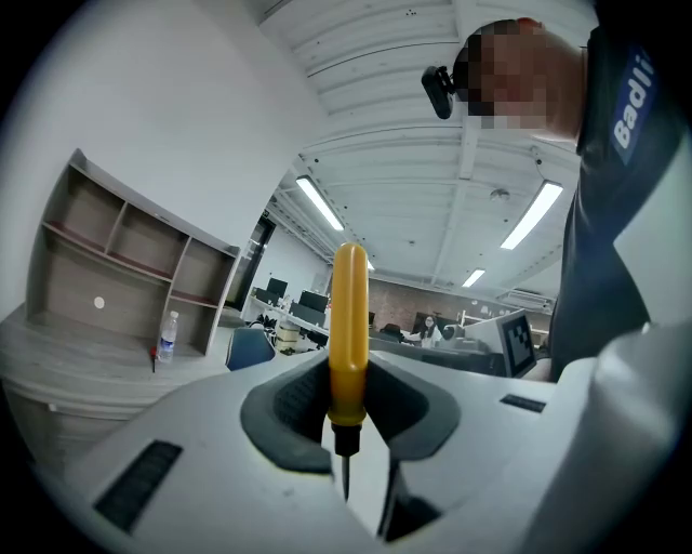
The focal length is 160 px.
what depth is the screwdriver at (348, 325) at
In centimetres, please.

9.4

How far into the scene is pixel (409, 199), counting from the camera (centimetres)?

215.3

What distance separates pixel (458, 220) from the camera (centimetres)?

212.7

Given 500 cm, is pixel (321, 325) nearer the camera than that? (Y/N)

Y

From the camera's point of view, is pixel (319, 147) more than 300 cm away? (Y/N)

N

